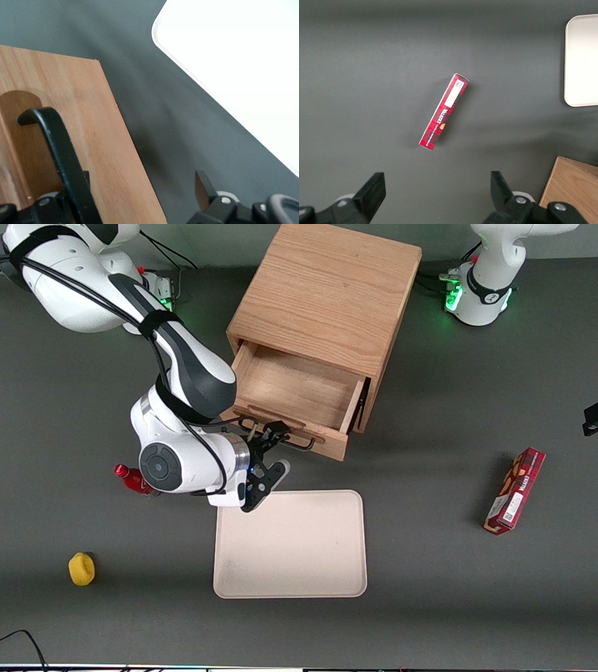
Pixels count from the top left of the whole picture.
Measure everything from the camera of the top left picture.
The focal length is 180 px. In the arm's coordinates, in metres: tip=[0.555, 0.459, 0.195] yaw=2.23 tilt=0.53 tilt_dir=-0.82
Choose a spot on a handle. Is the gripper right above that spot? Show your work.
Handle: pixel (58, 145)
Where the gripper would land: (205, 122)
Offset right in the image ~ -0.017 m
Offset up in the image ~ 0.043 m (measured parallel to the ground, though from here the point appears below the landing spot)
Image right, in the arm's axes = (cos(yaw), sin(yaw)) = (cos(2.23), sin(2.23)) = (-0.612, 0.790)
Image up, in the arm's axes = (-sin(yaw), cos(yaw)) = (-0.790, -0.612)
Move = offset right * image right + offset up * image up = -0.017 * (-0.612, 0.790) + 0.043 * (-0.790, -0.612) = (-0.024, -0.040) m
Goal = tip + move = (0.555, 0.459) + (-0.024, -0.040) = (0.531, 0.419) m
Distance to move = sqrt((-0.024)**2 + (-0.040)**2) = 0.047 m
Lined up (within 0.02 m)? 0.047 >= 0.02, so no
